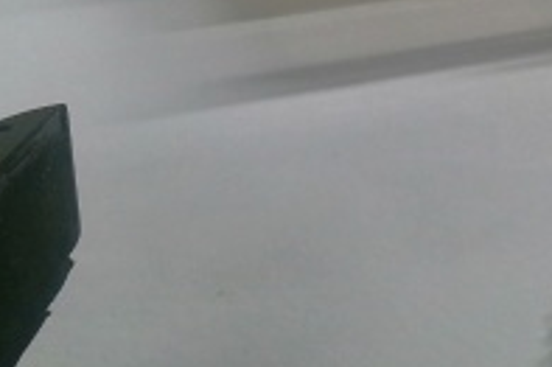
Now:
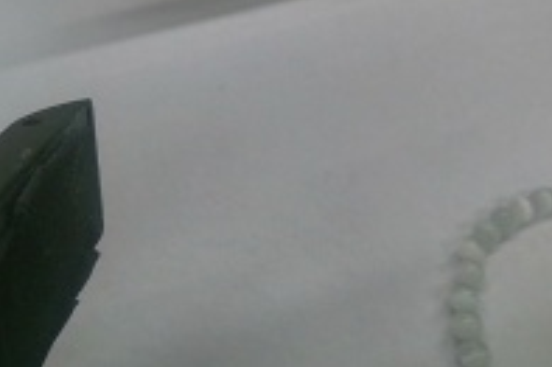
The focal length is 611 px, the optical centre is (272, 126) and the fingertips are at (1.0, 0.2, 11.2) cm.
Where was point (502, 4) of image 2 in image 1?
out of view
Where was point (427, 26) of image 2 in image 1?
[523, 113]
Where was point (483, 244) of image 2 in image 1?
out of view
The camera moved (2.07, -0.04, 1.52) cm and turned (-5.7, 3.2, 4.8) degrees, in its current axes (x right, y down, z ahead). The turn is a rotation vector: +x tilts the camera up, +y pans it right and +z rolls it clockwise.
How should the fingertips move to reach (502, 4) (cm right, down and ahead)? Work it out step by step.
Match in image 1: out of view, so can't triangulate
Estimated depth ≈ 18.1 cm
Right of the camera = (x - centre x) × depth / focal length = (502 - 272) × 18.1 / 611 = 6.8 cm
Down from the camera = (y - centre y) × depth / focal length = (4 - 126) × 18.1 / 611 = -3.6 cm
Offset = (right, down, depth) - fingertips = (6.8, -3.6, 18.1) - (1.0, 0.2, 11.2) = (5.8, -3.8, 6.9) cm
Would the fingertips close on that exact spot? no
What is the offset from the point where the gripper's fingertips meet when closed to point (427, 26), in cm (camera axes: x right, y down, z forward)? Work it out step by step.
Match in image 1: (523, 113)
Lens distortion: small
Without the rotation = (523, 113) rotated by (5.7, -3.2, -4.8) degrees = (482, 33)
Disparity in x = 482 - 427 = 55 px
Pixels from centre = 482 - 272 = 210 px
Depth = (focal length × move right - pixels from centre × move ahead) / disparity = (611 × 2.07 - 210 × 1.52) / 55 = (1264.77 - 319.2) / 55 = 945.57 / 55 = 17.2 cm
Right of the camera = (x - centre x) × depth / focal length = (427 - 272) × 17.2 / 611 = 4.4 cm
Down from the camera = (y - centre y) × depth / focal length = (26 - 126) × 17.2 / 611 = -2.8 cm
Offset = (right, down, depth) - fingertips = (4.4, -2.8, 17.2) - (1.0, 0.2, 11.2) = (3.4, -3.0, 6.0) cm
Would the fingertips close on that exact spot? no
